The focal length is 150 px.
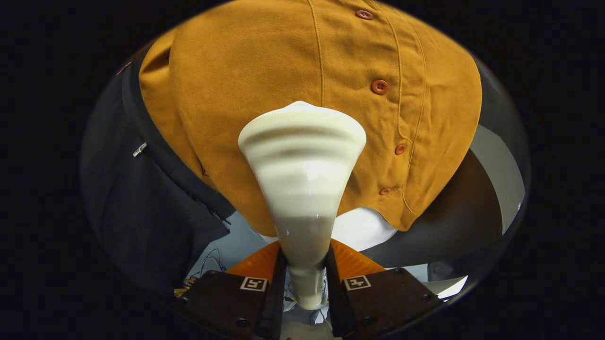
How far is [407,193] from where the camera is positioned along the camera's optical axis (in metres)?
0.20

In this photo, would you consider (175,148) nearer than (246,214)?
Yes

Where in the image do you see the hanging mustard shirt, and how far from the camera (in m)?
(264, 80), 0.093 m

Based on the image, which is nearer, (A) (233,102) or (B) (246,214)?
(A) (233,102)

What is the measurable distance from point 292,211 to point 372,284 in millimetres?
81

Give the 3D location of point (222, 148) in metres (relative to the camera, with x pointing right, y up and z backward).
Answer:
(-0.080, 0.031, -0.130)

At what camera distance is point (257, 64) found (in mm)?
81

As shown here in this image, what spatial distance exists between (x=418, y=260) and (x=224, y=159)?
41.0 cm

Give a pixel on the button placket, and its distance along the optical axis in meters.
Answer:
(379, 86), 0.095 meters

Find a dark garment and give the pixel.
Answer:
[142, 198]

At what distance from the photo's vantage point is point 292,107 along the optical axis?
108 millimetres

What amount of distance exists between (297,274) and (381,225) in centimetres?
24.5

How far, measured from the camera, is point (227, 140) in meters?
0.13

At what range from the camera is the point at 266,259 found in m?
0.10

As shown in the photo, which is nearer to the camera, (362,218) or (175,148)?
(175,148)

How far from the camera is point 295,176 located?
0.370ft

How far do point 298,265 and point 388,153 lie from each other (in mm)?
150

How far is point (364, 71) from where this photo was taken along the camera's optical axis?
86mm

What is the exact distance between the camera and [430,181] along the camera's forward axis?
0.548ft

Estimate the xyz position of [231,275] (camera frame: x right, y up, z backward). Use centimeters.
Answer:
(-4.5, -6.8, -6.7)

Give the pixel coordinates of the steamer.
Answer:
[302, 160]
